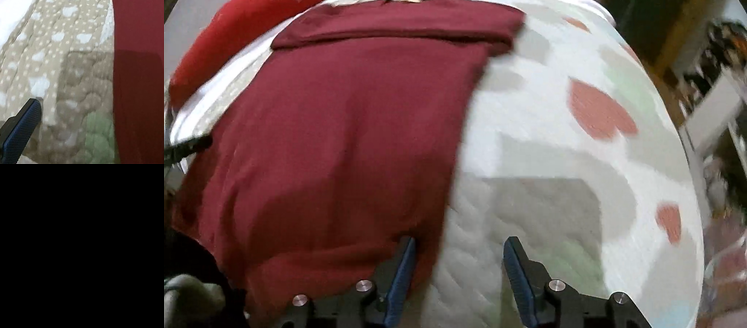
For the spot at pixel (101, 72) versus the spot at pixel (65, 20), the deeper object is the spot at pixel (65, 20).
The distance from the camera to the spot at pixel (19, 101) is 4.7 in.
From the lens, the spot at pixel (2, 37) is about 5.6 in away.
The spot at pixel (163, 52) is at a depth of 5.4 in.
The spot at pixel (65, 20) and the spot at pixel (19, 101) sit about 3.7 in from each other.
